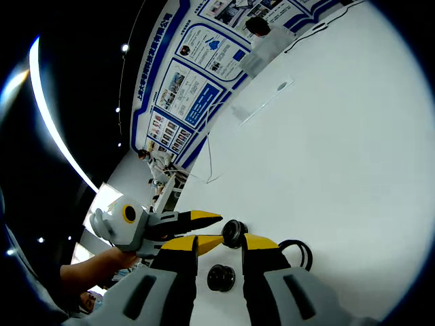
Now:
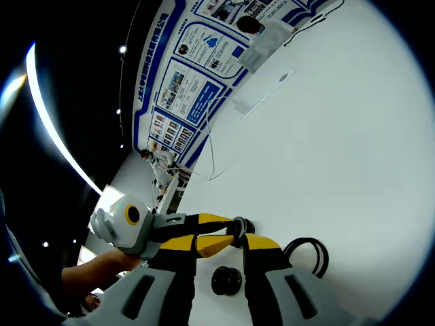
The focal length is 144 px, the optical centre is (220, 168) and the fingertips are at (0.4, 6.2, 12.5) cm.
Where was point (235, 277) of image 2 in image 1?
[229, 275]
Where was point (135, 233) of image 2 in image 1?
[132, 231]
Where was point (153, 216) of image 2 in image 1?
[148, 215]
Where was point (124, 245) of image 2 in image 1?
[121, 243]
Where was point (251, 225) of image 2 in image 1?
[244, 228]
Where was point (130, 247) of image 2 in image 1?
[127, 244]
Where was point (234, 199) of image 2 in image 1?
[229, 202]
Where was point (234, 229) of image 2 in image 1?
[229, 231]
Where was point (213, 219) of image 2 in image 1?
[204, 215]
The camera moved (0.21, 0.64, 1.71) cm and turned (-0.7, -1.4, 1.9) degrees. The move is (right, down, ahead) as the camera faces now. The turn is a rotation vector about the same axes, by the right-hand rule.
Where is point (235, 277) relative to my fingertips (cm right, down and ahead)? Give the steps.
In image 1: (229, 275)
Lens distortion: too large to triangulate
Depth by eye ≈ 13.2 cm
Right of the camera ≈ 1.8 cm
Down from the camera ≈ 12.8 cm
Offset = (right, down, depth) − fingertips = (1.8, 12.8, 13.2) − (0.4, 6.2, 12.5) = (1.4, 6.6, 0.7) cm
Between the fingers? no
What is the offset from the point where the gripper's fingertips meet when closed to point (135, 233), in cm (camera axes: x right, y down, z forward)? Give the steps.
In image 1: (132, 231)
Lens distortion: too large to triangulate
Depth by eye ≈ 15.3 cm
Right of the camera ≈ -11.3 cm
Down from the camera ≈ 8.8 cm
Offset = (right, down, depth) − fingertips = (-11.3, 8.8, 15.3) − (0.4, 6.2, 12.5) = (-11.7, 2.6, 2.8) cm
Between the fingers? no
